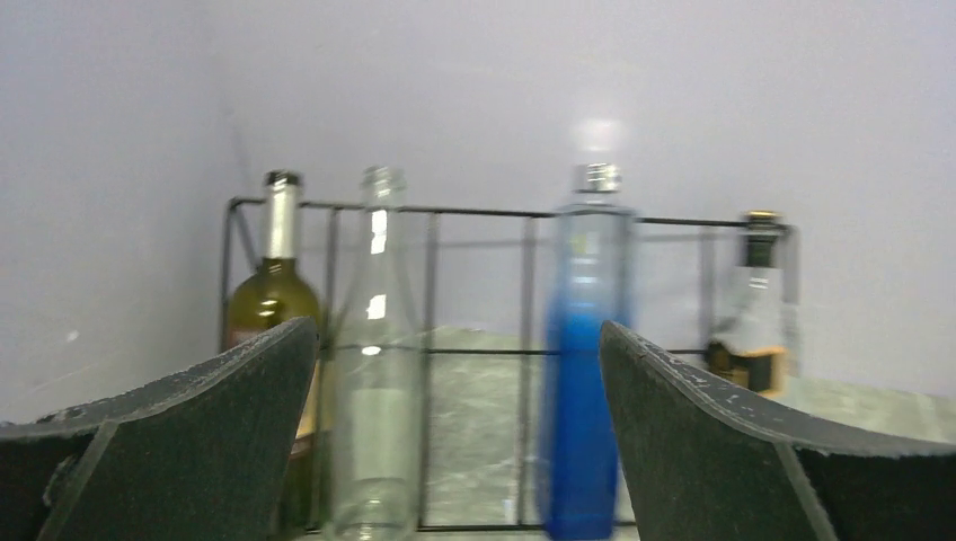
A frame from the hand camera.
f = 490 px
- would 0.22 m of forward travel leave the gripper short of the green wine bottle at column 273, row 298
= No.
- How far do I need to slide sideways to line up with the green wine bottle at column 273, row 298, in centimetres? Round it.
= left 15
